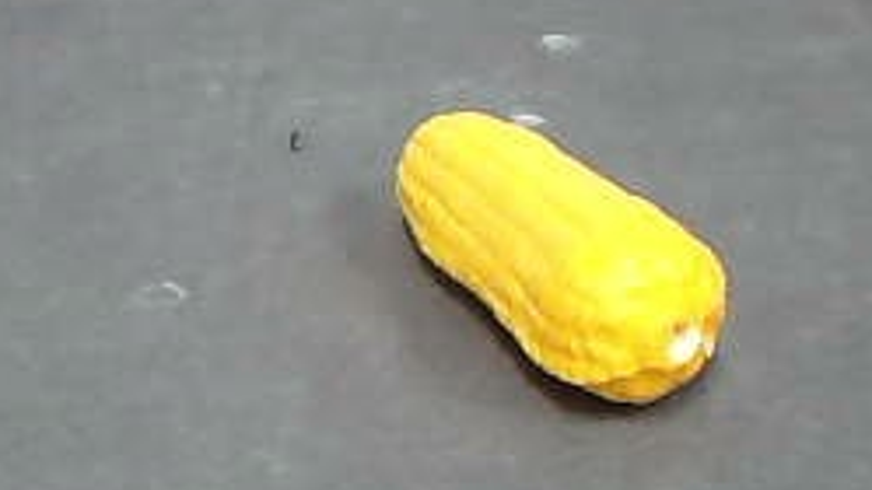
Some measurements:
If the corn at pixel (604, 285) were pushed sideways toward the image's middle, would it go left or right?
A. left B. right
A.
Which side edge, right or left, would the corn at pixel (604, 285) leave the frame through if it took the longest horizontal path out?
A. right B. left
B.
